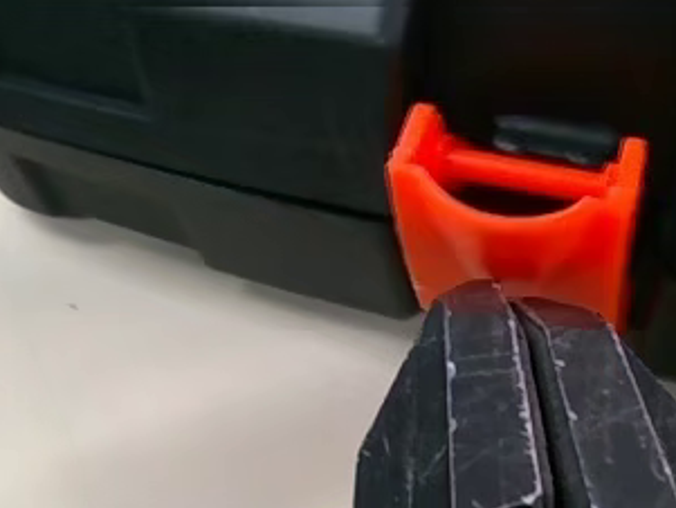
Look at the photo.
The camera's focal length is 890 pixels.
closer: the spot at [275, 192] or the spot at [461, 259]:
the spot at [461, 259]
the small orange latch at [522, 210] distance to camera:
11 centimetres
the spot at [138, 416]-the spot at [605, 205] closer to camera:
the spot at [605, 205]
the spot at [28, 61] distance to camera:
14 centimetres
